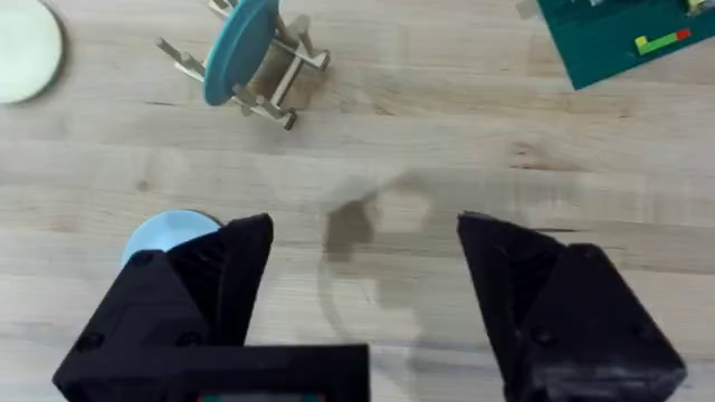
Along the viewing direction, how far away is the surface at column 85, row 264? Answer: 410 mm
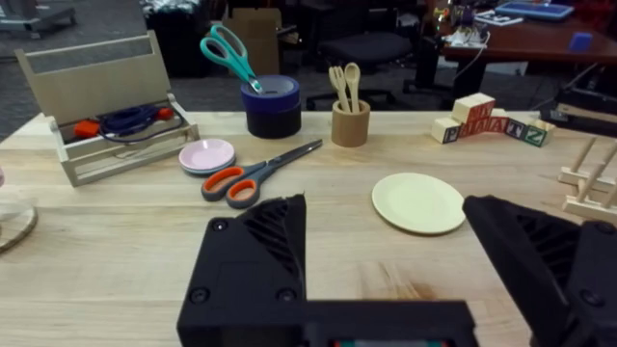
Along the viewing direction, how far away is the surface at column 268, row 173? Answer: 494 mm
